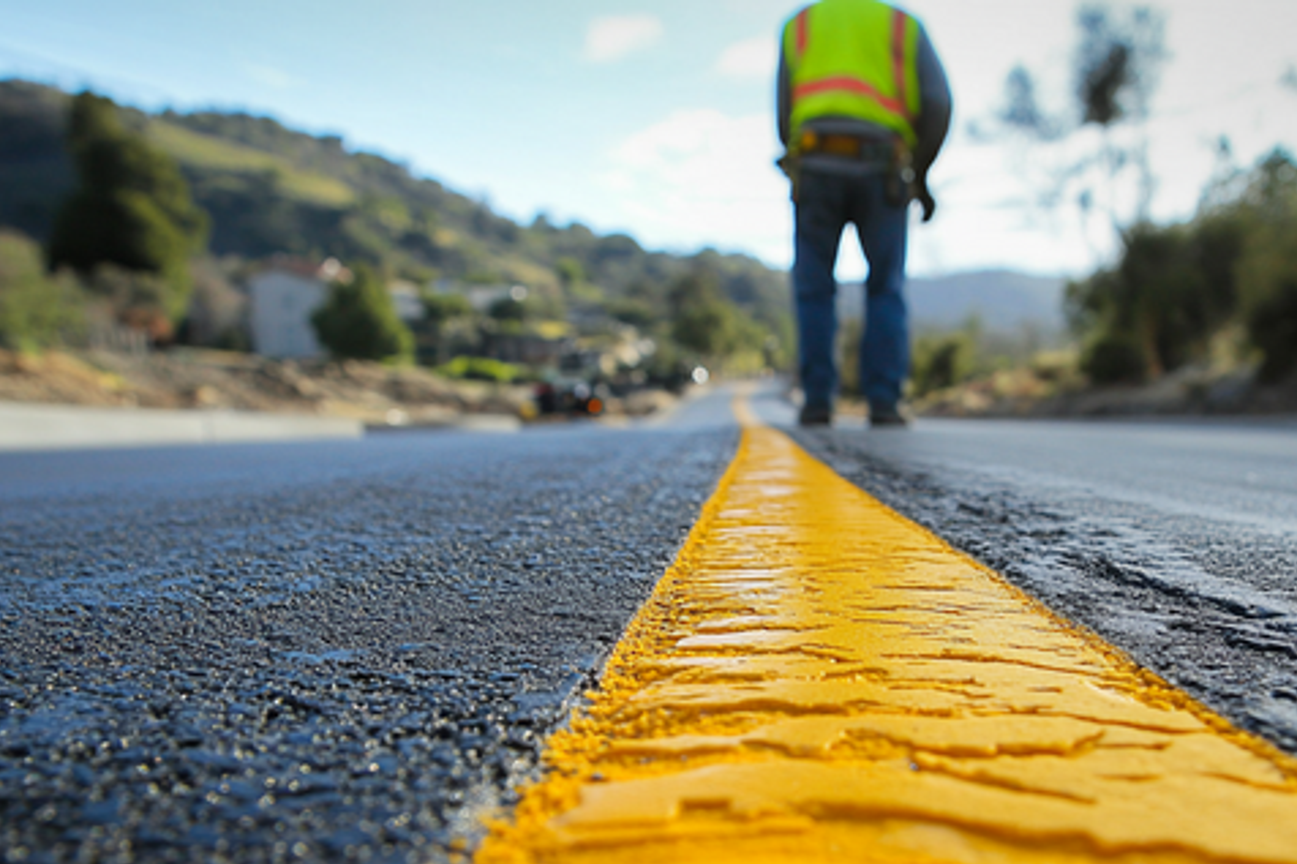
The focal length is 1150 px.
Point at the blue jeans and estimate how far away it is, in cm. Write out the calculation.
Position in the image: (881, 284)
Opposite edges: (843, 175), (870, 402)
Size in the image = √((870 - 843)² + (402 - 175)²) = 229 px
Actual size ≈ 88.0 cm
Distance = focal length · actual size / size in the image = 1150 · 88.0 / 229 = 441.9 cm
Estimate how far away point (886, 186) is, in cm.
436.1
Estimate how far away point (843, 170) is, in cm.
433.0
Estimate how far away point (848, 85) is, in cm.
427.9
